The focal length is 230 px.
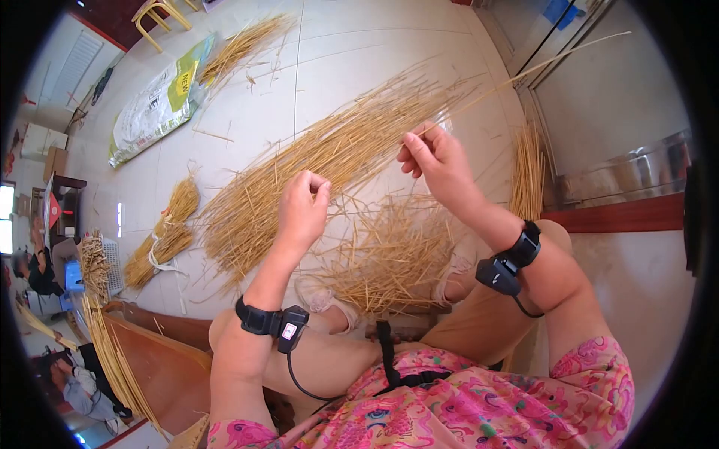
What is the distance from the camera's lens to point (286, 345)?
0.902 feet

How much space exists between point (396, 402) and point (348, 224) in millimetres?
548

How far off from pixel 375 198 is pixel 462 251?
318mm

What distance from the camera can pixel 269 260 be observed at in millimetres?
277

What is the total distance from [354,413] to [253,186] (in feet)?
2.33

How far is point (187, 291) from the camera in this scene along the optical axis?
0.76m

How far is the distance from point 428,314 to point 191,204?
94.1cm

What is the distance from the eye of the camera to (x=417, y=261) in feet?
2.18

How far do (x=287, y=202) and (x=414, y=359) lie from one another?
1.115 feet

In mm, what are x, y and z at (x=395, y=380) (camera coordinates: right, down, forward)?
(71, 260, 298)

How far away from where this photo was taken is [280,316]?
0.28m

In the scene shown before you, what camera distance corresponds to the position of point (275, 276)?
27.5 centimetres

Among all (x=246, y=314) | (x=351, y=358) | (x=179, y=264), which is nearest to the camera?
(x=246, y=314)

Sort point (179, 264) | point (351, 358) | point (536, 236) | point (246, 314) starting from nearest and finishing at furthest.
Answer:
point (536, 236), point (246, 314), point (351, 358), point (179, 264)

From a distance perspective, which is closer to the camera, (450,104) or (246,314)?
(246,314)

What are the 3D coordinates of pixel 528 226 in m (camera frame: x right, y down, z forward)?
(0.211, 0.009, 0.215)

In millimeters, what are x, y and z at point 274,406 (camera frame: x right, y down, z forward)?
(-263, 642, 560)

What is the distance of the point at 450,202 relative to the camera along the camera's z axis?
9.50 inches

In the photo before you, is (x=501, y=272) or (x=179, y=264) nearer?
(x=501, y=272)

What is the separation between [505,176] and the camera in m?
0.66

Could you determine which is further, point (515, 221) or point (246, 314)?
point (246, 314)

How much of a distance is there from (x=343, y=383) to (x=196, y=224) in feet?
2.58

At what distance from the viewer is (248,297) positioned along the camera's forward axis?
26.8 cm
